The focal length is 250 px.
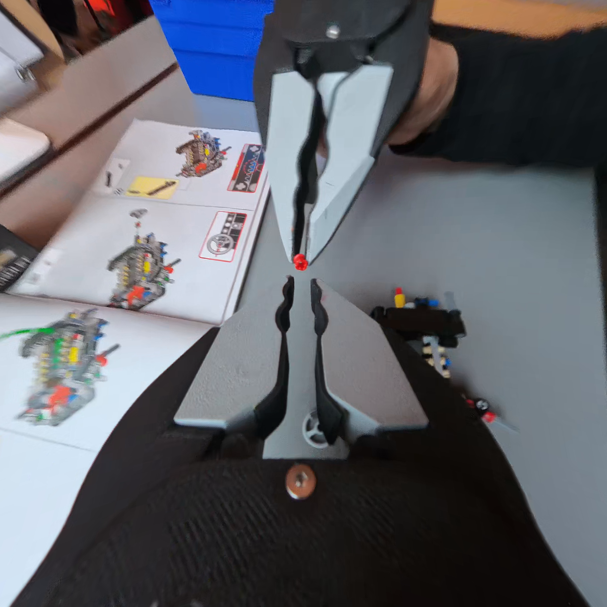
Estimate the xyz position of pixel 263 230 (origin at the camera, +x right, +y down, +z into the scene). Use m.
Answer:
(-0.040, -0.073, 0.255)

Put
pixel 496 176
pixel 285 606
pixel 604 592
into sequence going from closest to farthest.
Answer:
1. pixel 285 606
2. pixel 604 592
3. pixel 496 176

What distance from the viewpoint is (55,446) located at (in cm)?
15.7

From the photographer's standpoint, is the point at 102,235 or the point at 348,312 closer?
the point at 348,312

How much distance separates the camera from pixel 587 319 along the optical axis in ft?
0.683

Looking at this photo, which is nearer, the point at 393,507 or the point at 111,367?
the point at 393,507

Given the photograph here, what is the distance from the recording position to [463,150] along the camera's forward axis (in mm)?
233

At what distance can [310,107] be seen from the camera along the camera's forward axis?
0.135m

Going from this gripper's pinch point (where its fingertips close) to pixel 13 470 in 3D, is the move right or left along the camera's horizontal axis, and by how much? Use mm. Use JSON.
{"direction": "left", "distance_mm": 175}

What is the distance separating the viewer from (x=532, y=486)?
160 mm

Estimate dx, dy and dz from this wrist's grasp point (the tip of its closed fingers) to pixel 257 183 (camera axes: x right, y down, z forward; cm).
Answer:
(-5.0, -11.5, 12.4)

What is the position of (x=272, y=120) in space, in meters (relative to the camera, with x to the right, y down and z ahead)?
(-0.018, -0.102, 0.143)

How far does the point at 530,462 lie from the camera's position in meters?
0.165

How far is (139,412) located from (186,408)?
0.012 metres

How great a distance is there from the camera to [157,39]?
450 mm

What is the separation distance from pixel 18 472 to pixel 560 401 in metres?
0.358

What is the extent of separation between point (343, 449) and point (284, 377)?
0.122 metres

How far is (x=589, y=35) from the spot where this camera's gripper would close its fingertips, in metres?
0.284

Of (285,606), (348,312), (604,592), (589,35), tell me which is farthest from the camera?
(589,35)

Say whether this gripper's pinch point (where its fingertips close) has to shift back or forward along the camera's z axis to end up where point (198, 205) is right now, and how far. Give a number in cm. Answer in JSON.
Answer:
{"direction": "forward", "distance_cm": 11.0}

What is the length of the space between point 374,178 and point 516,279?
171 mm

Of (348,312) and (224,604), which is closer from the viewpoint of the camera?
(224,604)

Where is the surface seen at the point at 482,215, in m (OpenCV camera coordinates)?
(0.181, -0.089, 0.258)

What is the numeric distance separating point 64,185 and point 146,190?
0.325ft

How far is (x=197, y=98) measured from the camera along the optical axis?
14.28 inches

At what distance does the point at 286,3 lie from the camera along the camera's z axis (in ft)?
0.435

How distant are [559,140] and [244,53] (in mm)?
342
